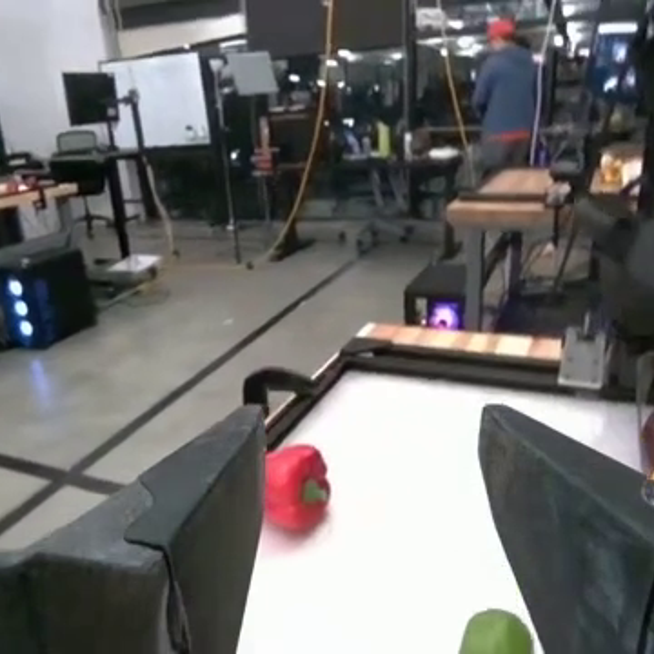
If the green lime located at (500, 624) slid a bit rightward in the camera's view, would the room between it and the gripper become larger or smaller?
larger
Which side edge of the image does the green lime located at (500, 624) manage to be nearer to than the red bell pepper located at (298, 491), right or left?
right
